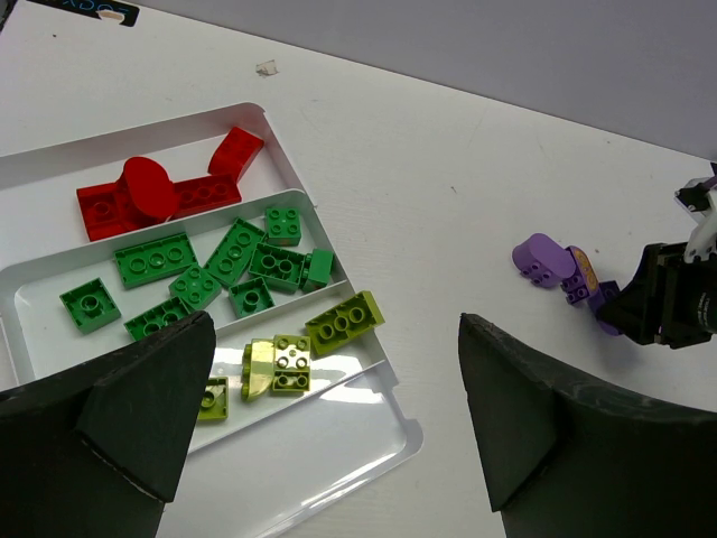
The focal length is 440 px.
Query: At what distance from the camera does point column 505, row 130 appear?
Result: 59.9 cm
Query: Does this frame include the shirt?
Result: no
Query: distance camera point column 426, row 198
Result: 51.5 cm
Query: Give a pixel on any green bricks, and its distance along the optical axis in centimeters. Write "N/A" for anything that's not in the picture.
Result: column 214, row 269, 40.0 cm
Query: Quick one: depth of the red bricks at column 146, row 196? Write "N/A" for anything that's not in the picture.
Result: 37.0 cm
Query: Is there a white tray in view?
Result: yes
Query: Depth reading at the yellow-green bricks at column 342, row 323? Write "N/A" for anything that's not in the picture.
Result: 39.2 cm
